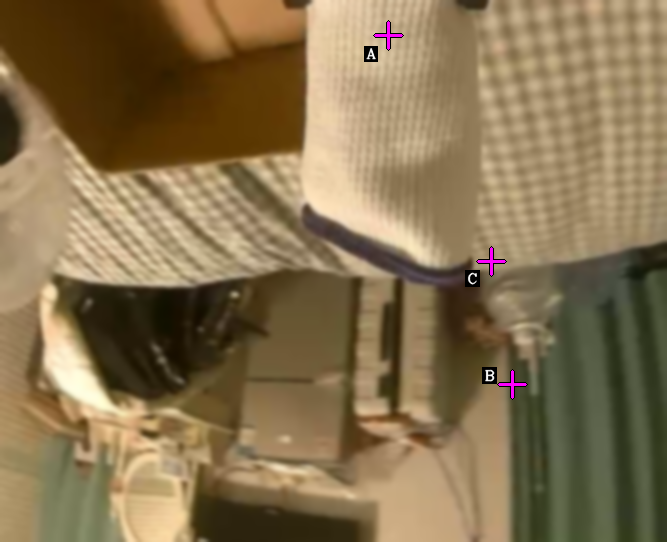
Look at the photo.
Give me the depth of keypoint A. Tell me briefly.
Around 9 cm.
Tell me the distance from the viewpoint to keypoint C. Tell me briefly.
It's 58 cm away.
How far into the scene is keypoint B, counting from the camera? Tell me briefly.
Roughly 199 cm.
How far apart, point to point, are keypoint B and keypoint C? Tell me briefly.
It comes to 158 cm.
